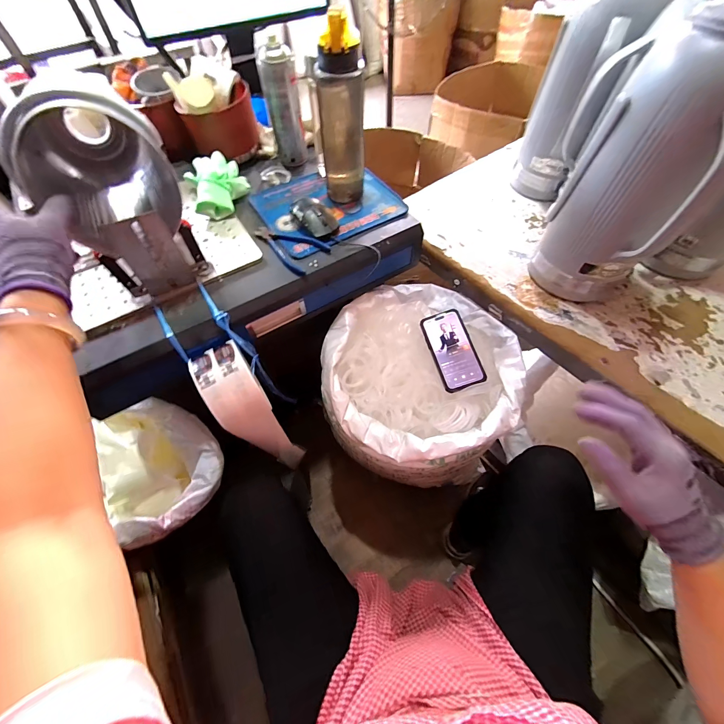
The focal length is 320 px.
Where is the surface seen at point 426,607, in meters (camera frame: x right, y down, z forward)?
(0.113, 0.427, 0.556)

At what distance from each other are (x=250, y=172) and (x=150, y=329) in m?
0.43

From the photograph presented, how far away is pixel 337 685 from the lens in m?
0.42

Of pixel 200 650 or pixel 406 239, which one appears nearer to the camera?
pixel 406 239

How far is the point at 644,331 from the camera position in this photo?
564 millimetres

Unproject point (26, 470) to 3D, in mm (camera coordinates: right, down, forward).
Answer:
(-241, 78, 229)

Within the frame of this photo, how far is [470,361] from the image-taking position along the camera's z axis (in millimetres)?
636

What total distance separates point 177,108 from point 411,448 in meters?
0.79

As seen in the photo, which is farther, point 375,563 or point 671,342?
point 375,563

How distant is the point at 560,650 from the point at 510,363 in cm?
45.5

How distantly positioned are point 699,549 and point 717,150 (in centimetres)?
41.4

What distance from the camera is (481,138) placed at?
1365mm

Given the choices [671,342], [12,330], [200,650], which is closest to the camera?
[12,330]

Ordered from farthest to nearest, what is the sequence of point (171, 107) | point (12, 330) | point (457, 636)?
point (171, 107) > point (457, 636) > point (12, 330)

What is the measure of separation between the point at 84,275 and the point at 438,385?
0.65 meters

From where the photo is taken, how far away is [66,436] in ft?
0.83

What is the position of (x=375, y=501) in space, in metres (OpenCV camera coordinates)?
(0.040, 0.405, 0.926)

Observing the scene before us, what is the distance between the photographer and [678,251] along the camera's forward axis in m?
0.60

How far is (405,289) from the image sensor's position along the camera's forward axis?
0.67 meters

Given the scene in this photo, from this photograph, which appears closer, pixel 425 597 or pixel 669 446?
pixel 669 446

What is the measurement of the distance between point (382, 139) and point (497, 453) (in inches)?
51.89

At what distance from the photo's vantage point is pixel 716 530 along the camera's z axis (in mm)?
285

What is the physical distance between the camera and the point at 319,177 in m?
0.67
